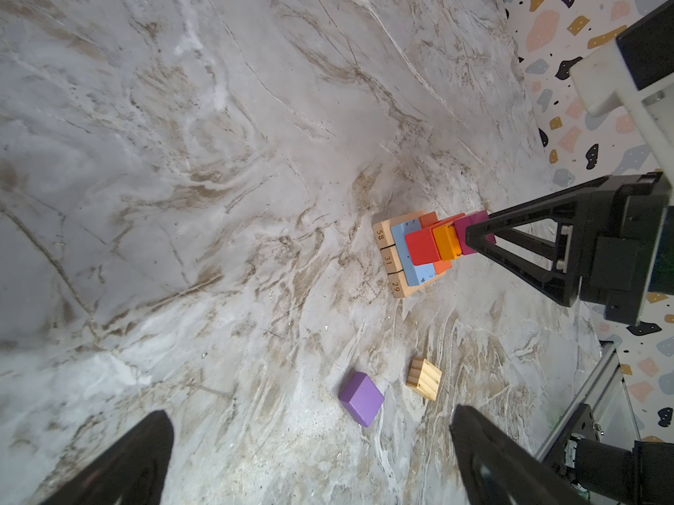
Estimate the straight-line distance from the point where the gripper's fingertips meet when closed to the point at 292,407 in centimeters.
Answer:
14.8

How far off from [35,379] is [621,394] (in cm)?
90.8

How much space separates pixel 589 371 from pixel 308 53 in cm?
68.3

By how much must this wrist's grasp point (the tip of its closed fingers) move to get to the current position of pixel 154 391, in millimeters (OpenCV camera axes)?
(-110, 29, 81)

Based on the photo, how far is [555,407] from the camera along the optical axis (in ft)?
1.520

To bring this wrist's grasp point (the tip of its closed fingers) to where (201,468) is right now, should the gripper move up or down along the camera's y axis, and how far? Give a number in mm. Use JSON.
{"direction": "down", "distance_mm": 80}

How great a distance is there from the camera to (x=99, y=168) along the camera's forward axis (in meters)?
0.178

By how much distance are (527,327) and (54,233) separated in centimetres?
55.6

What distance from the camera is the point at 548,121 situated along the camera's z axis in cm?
65.4

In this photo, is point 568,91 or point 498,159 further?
point 568,91

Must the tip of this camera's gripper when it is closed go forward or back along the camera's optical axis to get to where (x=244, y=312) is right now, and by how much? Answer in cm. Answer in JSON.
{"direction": "forward", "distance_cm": 12.3}

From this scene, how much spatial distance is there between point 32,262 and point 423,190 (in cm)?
36.3

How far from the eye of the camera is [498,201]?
0.470 m

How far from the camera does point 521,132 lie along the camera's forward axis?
56.2cm

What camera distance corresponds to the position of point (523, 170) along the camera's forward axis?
54.0 cm

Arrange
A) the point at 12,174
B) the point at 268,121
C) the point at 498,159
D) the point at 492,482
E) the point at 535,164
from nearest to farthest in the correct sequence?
the point at 492,482 → the point at 12,174 → the point at 268,121 → the point at 498,159 → the point at 535,164

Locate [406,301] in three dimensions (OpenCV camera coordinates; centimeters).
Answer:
(7.4, 5.0, 31.6)

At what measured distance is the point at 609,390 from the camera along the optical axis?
1.924 ft

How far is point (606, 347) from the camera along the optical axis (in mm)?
628

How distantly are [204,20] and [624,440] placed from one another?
917 mm

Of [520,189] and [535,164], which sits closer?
[520,189]

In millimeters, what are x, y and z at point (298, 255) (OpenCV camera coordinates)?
(-35, 3, 250)

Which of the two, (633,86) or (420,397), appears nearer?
(633,86)

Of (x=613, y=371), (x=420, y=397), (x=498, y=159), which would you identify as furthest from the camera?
(x=613, y=371)

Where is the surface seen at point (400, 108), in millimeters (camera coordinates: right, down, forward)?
(77, -165, 368)

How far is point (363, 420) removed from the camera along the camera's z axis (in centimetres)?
24.1

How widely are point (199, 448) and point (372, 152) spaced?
0.298 metres
